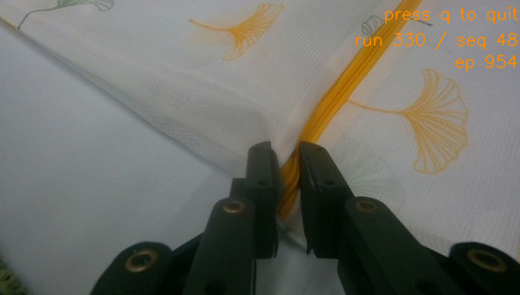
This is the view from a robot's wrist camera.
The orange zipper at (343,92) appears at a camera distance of 12.7 cm.
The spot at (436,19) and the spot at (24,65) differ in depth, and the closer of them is the spot at (24,65).
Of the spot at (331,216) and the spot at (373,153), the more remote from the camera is the spot at (373,153).
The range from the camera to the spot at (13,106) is 13.0 cm.
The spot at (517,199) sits 11.4 cm from the camera.
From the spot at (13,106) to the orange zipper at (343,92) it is 16.1 cm.
